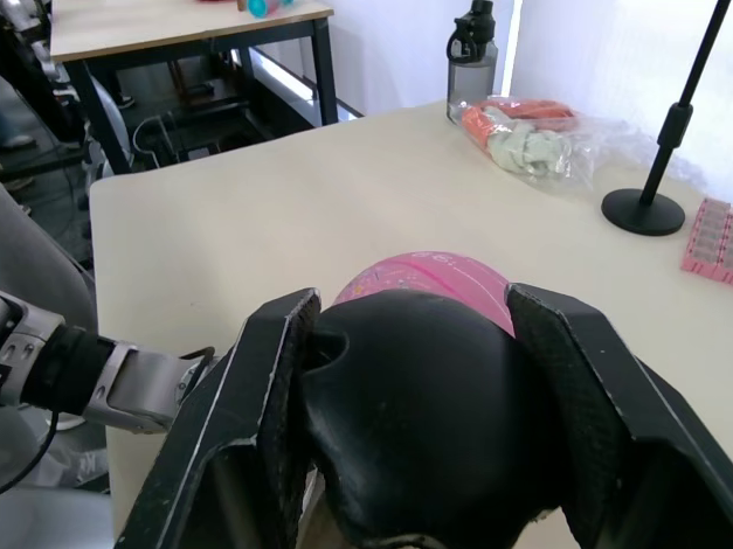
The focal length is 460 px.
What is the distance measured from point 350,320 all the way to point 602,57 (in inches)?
35.31

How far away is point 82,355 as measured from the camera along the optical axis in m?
0.321

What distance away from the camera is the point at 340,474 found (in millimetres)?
63

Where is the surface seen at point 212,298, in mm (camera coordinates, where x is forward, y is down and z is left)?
(535, 28, 180)

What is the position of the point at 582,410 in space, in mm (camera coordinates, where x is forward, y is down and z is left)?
(64, 19, -31)

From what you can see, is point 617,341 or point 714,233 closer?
point 617,341

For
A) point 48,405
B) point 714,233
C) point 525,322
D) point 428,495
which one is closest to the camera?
point 428,495

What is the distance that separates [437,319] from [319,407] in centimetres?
2.5

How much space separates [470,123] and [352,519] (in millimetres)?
760

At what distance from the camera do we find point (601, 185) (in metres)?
0.662

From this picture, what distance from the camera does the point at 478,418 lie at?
66 mm

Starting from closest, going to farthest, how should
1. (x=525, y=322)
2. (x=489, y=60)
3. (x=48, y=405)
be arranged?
(x=525, y=322)
(x=48, y=405)
(x=489, y=60)

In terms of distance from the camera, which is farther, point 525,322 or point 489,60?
point 489,60

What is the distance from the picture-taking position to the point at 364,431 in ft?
0.213

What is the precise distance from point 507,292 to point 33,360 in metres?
0.338

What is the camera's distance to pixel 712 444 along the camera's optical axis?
0.057 m

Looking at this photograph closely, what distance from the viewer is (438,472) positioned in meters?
0.062

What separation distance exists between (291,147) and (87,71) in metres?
0.823

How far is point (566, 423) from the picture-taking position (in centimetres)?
6.9

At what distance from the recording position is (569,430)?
0.068 meters

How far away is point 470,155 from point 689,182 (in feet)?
1.087

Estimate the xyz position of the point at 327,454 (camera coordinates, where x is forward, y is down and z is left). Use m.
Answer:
(0.065, 0.026, 0.005)

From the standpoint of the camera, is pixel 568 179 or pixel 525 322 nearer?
pixel 525 322
